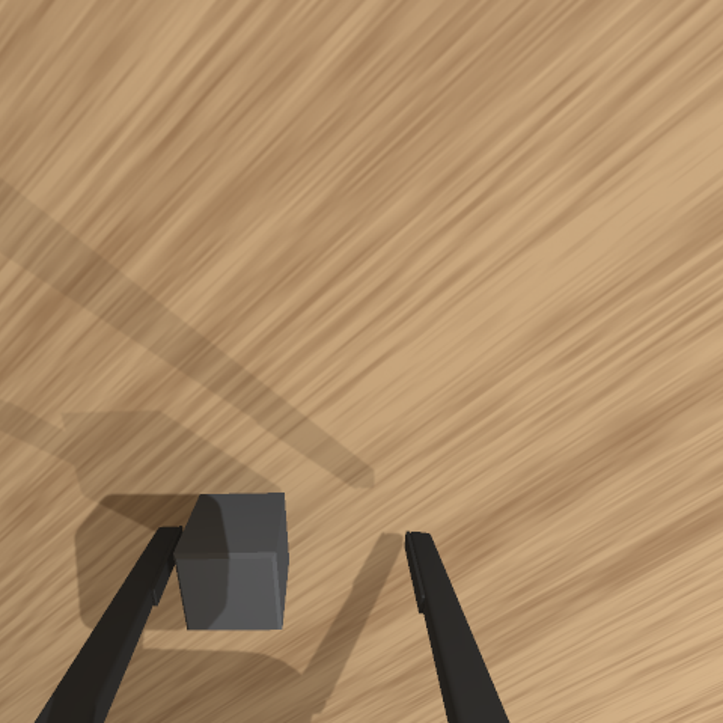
Determine the left-right offset of the cube from the fingertips.
Answer:
Left: 1.6 centimetres
does the gripper need to shift left to line up with the spot at (x=502, y=308)
Answer:
No
Does the TCP fall short of the spot at (x=666, y=586) after 3 centimetres along its heading?
Answer:
No
Which way is the spot at (x=666, y=586) from the gripper, left or right?
Answer:
Right
How far ahead of your fingertips is the spot at (x=716, y=300), counting only the way the gripper faces?
Answer:
1.7 centimetres
Distance and direction, both horizontal and vertical, from the gripper's aim to the spot at (x=716, y=300)?
Answer:
Right: 12.4 centimetres, up: 7.5 centimetres
Depth of the cube from the viewer?
Answer:
12.0 centimetres
